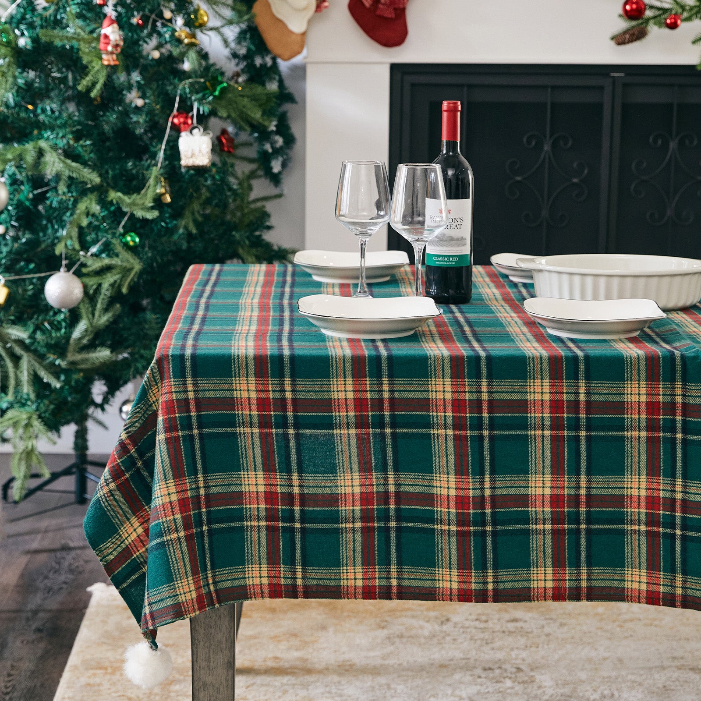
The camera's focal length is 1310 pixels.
In real life, the santa claus ornament at (110, 41) is about 0.1 metres long.
The wine glass at (362, 204) has a depth from the camera of 1.9 metres.
Of the santa claus ornament at (110, 41) and the white shallow bowl at (367, 315), the one with the larger depth is the santa claus ornament.
End to end, the white shallow bowl at (367, 315) spans about 0.2 metres.
The z-distance from the camera to the white pom-pom at (147, 664) is 1.8 metres.
The estimate for the length of the wine glass at (362, 204) is 0.2 metres.
In this image, the depth of the wine bottle at (460, 221) is roughly 1.9 metres.
